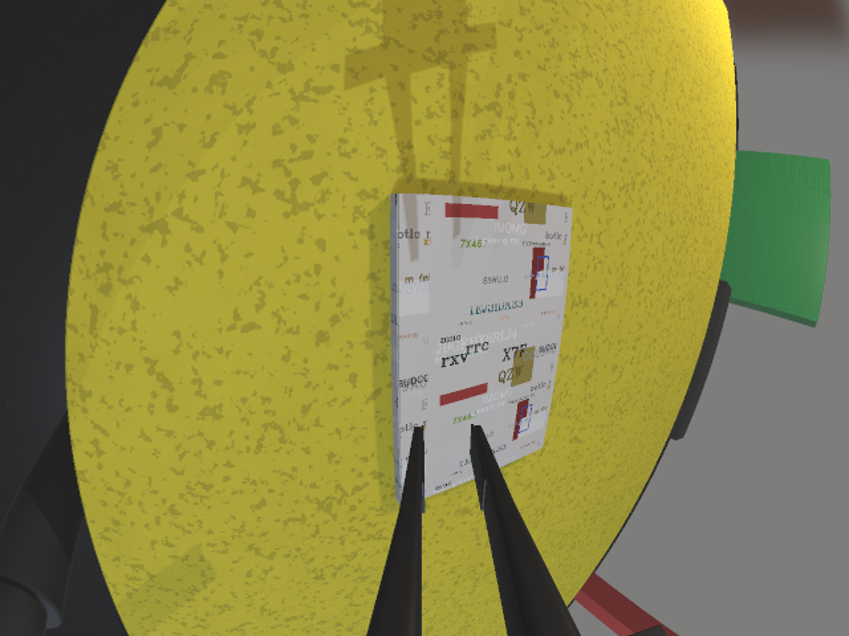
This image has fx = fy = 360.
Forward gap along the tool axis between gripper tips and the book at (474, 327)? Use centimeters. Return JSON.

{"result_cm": 10.9}

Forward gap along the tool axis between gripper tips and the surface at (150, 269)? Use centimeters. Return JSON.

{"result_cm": 1.5}

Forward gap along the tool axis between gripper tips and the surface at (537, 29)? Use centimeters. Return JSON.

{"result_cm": 14.6}

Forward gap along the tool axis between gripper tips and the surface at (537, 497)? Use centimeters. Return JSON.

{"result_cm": 19.0}

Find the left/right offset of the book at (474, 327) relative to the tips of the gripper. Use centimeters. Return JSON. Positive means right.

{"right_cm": 2.6}

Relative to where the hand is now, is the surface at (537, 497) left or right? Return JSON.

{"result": "right"}

